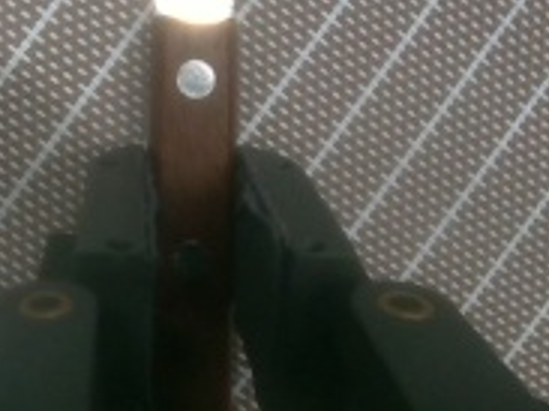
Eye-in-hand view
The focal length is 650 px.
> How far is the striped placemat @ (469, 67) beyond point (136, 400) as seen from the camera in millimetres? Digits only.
57
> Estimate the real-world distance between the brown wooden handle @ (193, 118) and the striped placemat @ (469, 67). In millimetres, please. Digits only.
63
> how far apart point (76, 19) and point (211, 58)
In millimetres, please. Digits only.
31
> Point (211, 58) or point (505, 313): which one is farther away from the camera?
point (505, 313)
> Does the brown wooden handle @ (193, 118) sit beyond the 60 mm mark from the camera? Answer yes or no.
yes
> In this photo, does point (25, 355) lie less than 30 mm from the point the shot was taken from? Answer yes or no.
no
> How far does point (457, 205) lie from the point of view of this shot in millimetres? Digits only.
133
